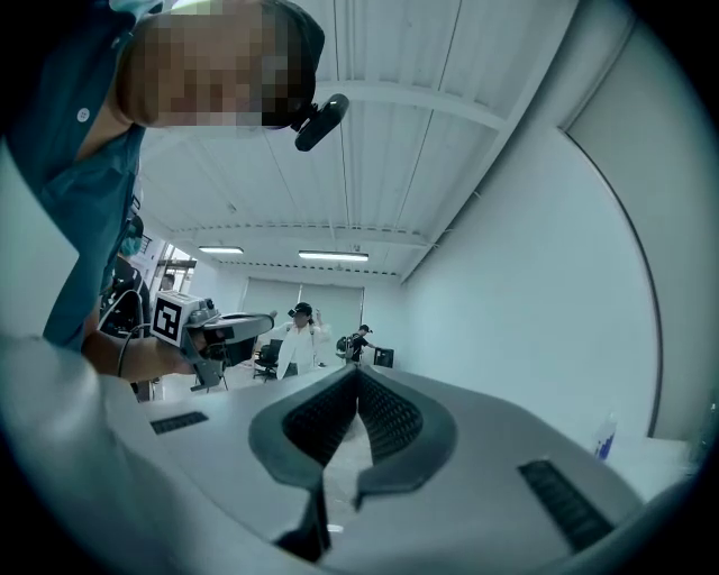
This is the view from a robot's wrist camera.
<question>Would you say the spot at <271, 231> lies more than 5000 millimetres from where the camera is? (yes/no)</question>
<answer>no</answer>
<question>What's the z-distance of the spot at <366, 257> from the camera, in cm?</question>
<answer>269.0 centimetres</answer>
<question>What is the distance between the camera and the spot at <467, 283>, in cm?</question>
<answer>163.4 centimetres</answer>
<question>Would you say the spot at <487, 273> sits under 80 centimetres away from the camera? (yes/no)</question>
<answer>no</answer>
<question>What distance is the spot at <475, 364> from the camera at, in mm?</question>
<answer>1323 millimetres</answer>
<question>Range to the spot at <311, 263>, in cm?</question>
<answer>407.4 centimetres</answer>
